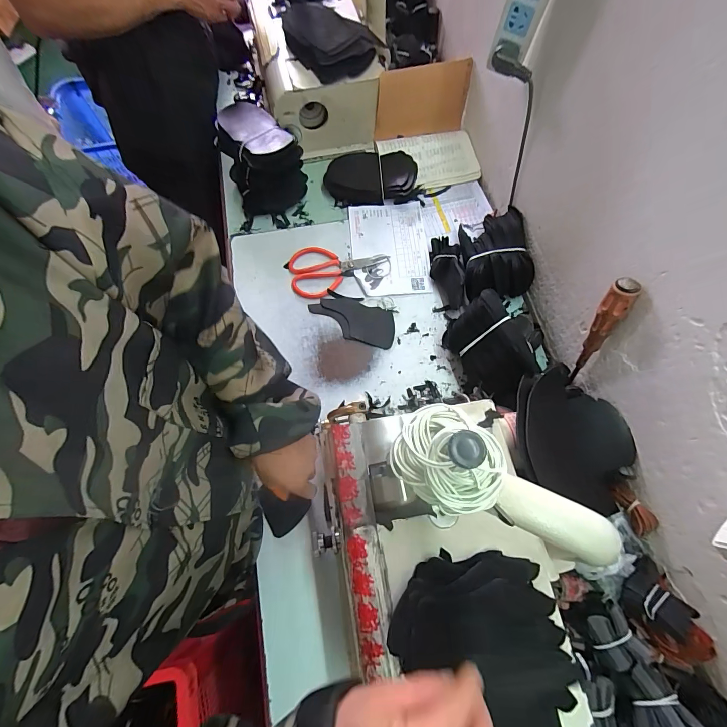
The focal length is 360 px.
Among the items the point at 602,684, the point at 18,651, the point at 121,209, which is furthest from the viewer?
the point at 602,684

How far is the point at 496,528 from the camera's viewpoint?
40.2 centimetres

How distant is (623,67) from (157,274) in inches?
22.72

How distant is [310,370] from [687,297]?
50.1 cm

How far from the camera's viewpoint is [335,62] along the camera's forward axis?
2.124 feet

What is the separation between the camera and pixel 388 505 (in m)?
0.412

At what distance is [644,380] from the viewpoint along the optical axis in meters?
0.445

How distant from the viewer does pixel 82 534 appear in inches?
8.75

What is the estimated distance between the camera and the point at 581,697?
14.00 inches

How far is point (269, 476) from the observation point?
0.444 metres

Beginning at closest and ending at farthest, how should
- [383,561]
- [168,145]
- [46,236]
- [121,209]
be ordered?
1. [46,236]
2. [121,209]
3. [383,561]
4. [168,145]

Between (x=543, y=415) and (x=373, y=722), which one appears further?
(x=543, y=415)

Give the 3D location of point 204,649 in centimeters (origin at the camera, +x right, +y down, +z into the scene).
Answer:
(-38.5, 69.0, 86.3)

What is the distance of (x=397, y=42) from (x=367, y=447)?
2.967 feet

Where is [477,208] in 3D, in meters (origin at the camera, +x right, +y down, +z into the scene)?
(0.232, -0.315, 0.725)

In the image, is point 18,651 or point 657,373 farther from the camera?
point 657,373

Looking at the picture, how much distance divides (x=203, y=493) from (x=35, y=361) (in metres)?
0.186

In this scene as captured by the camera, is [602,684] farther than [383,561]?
Yes

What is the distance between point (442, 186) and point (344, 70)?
27.7cm

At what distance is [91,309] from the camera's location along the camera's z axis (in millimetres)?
242

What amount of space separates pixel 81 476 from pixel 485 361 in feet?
1.626

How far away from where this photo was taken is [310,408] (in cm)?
44.2

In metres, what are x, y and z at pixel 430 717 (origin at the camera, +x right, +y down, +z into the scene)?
(0.044, 0.233, 0.235)
